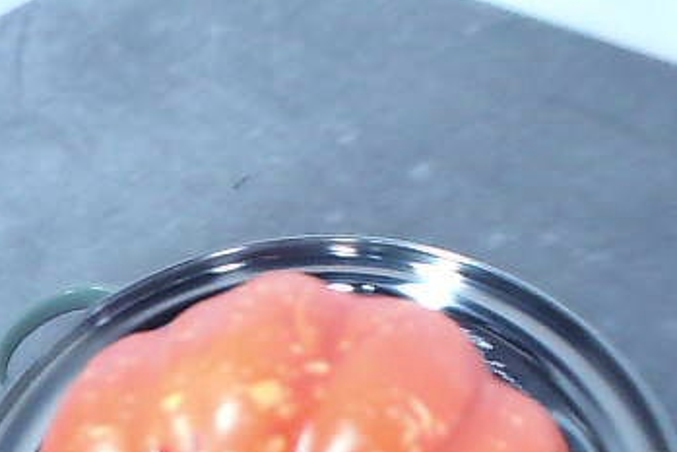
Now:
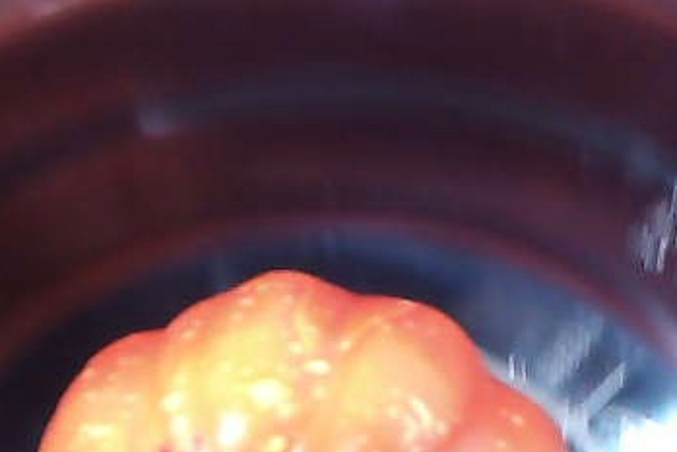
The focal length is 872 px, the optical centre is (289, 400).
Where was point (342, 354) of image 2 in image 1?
moved
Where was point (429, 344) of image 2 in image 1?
moved
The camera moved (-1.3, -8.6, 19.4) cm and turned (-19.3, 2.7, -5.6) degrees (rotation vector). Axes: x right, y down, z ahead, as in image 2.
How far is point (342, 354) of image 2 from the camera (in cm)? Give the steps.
Match in image 1: it moved, so can't triangulate
Depth by eye ≈ 10.5 cm
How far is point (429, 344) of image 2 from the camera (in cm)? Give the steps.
Match in image 1: it moved, so can't triangulate
Depth by eye ≈ 10.7 cm
